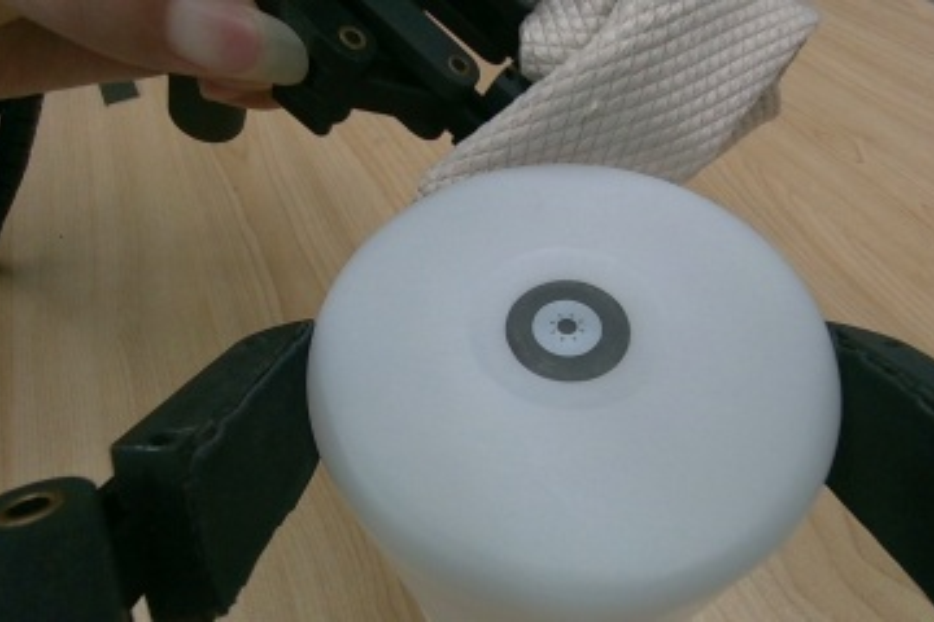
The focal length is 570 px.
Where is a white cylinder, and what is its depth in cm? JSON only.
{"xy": [572, 371], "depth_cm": 7.1}
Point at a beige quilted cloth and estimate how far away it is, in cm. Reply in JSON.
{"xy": [652, 71], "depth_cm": 11.6}
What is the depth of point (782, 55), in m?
0.12
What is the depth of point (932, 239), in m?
0.26
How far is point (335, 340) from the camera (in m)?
0.08
